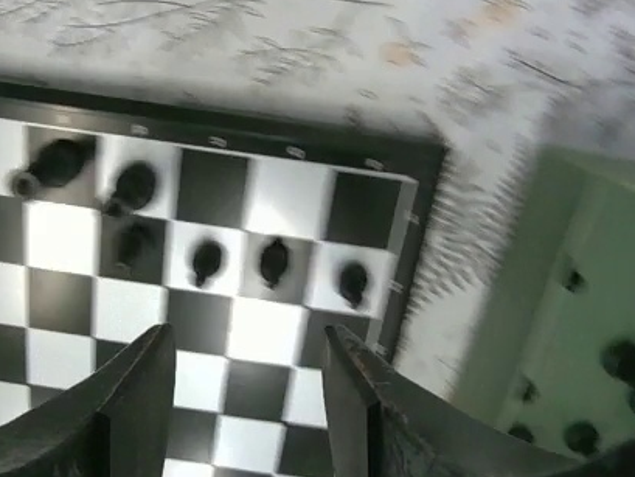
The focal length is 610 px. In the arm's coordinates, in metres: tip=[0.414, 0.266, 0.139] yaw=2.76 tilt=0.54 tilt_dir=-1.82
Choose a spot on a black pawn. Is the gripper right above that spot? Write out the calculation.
Black pawn: at (208, 255)
Spot straight below the gripper: (268, 222)
Gap right in the picture ≈ -0.025 m
Gap up in the picture ≈ -0.015 m
Picture right, in the arm's axes = (cos(yaw), sin(yaw)) = (cos(2.76), sin(2.76)) = (-0.928, 0.372)
Picture up, in the arm's axes = (-sin(yaw), cos(yaw)) = (-0.372, -0.928)
Move = gap right × picture right + gap up × picture up = -0.025 × (-0.928, 0.372) + (-0.015) × (-0.372, -0.928) = (0.029, 0.005) m
Goal = tip + move = (0.414, 0.266) + (0.029, 0.005) = (0.443, 0.271) m
Length of the move = √(0.029² + 0.005²) = 0.029 m
Lined up (within 0.02 m)? 0.029 ≥ 0.02, so no
